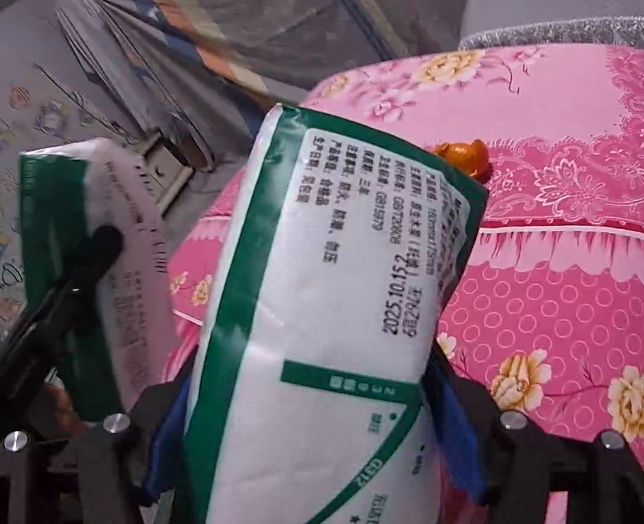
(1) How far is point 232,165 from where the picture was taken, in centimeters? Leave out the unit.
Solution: 234.6
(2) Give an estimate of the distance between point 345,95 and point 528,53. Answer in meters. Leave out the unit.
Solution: 0.363
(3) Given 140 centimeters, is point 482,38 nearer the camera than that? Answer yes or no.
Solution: yes
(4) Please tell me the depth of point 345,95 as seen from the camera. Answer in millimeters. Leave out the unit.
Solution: 678
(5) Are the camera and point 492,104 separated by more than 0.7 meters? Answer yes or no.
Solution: no
